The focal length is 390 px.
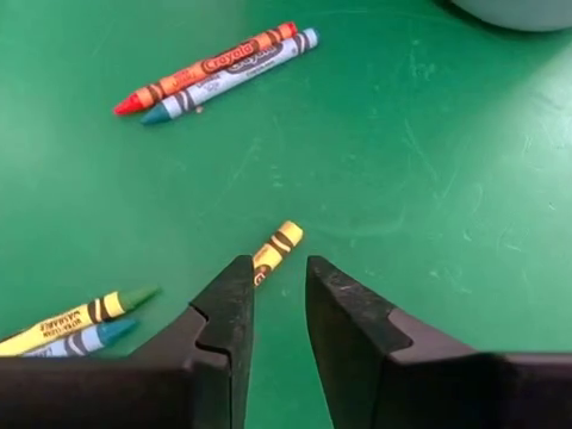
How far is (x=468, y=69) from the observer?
0.602ft

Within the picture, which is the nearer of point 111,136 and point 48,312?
point 48,312

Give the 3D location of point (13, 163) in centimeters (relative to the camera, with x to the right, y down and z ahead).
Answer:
(-12.0, -2.2, 15.9)

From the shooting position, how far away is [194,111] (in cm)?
17.2

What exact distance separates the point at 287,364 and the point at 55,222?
108mm

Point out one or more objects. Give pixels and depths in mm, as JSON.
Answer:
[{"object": "yellow crayon", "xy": [278, 246], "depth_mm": 144}]

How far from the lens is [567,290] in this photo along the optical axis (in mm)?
147

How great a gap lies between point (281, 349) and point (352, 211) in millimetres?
59

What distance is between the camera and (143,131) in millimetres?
167

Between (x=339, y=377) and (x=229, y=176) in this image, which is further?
(x=229, y=176)

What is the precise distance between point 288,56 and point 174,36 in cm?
6.0

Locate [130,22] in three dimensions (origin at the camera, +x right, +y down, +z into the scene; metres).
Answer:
(-0.080, -0.099, 0.191)

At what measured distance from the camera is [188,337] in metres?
0.062

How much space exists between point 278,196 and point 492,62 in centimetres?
11.9

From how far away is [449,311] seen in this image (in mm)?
143

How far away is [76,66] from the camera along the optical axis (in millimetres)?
180

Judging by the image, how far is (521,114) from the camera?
0.175 metres

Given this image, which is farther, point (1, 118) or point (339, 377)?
point (1, 118)
